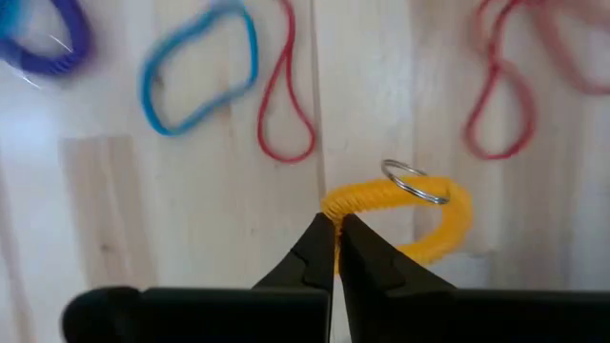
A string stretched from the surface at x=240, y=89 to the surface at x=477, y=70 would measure 11.3 centimetres.
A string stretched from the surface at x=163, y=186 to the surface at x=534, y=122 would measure 18.7 centimetres.
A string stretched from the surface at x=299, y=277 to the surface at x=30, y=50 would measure 17.8 centimetres.
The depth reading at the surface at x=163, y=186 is 15.9 centimetres.
